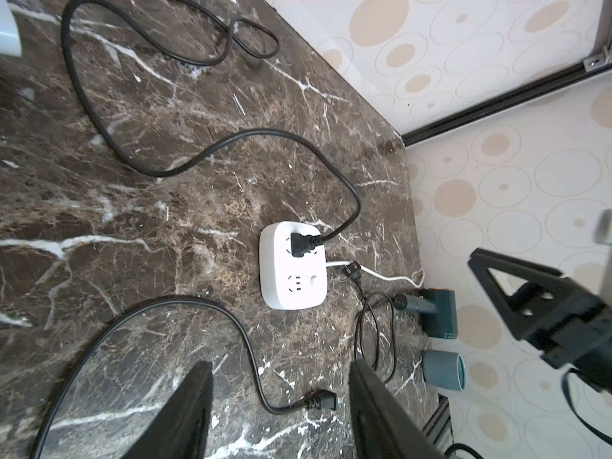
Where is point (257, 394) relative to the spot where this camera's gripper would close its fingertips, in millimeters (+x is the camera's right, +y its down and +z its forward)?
(-42, 115, 176)

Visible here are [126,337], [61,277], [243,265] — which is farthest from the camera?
[243,265]

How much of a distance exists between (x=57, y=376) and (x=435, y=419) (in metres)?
0.77

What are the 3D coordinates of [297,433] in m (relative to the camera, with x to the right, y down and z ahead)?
(-0.012, 0.227, 0.306)

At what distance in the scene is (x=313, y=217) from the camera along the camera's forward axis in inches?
15.75

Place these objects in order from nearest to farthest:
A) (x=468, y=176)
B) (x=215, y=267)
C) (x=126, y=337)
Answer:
(x=126, y=337)
(x=215, y=267)
(x=468, y=176)

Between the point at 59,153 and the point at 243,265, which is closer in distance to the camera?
the point at 59,153

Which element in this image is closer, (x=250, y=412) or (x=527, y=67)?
(x=250, y=412)

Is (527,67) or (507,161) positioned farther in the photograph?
(507,161)

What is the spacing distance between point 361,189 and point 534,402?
2.049 feet

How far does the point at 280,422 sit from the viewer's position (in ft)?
0.95

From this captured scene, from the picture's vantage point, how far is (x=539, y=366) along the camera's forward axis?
659mm

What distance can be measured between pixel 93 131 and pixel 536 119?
928 millimetres

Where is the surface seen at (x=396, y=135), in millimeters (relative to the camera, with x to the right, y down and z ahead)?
(258, -254, 780)

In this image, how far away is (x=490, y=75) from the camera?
0.67 metres

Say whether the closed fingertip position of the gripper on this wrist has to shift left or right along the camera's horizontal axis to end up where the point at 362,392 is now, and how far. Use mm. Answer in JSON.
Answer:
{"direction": "right", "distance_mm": 27}

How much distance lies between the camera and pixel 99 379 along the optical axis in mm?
167

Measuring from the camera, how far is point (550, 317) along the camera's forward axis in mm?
261

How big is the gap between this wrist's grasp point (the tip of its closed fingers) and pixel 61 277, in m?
0.17

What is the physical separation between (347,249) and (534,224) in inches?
20.96

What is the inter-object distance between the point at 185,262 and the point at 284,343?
157 millimetres

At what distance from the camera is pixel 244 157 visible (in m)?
0.31

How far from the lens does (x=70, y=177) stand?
0.17 m

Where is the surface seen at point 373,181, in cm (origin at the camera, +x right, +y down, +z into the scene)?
(14.9, -10.1, 60.2)

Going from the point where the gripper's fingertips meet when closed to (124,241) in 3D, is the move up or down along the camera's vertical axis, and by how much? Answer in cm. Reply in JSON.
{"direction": "up", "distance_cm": 4.1}

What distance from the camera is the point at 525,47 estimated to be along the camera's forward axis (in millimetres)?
602

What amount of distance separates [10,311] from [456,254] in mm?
881
